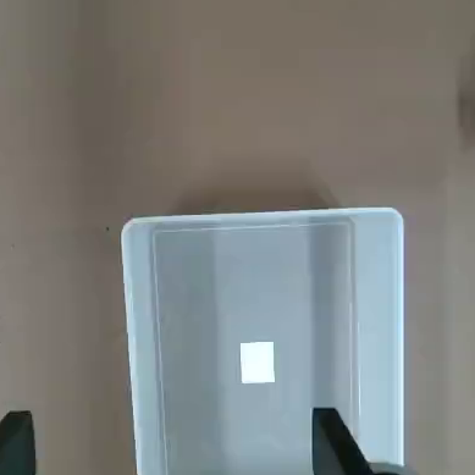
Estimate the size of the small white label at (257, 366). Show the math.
Actual size ≈ 4.5 cm
Edges: (257, 342), (257, 382)
Size in the image = 382 − 342 = 40 px
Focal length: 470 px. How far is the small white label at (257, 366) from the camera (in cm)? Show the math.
Distance from the camera = focal length × actual size ÷ size in the image = 470 × 4.5 ÷ 40 = 52.9 cm
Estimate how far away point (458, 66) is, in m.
0.48
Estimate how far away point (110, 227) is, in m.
0.50
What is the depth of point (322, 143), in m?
0.49
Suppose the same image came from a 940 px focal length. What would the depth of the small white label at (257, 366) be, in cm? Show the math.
Distance from the camera = focal length × actual size ÷ size in the image = 940 × 4.5 ÷ 40 = 105.8 cm
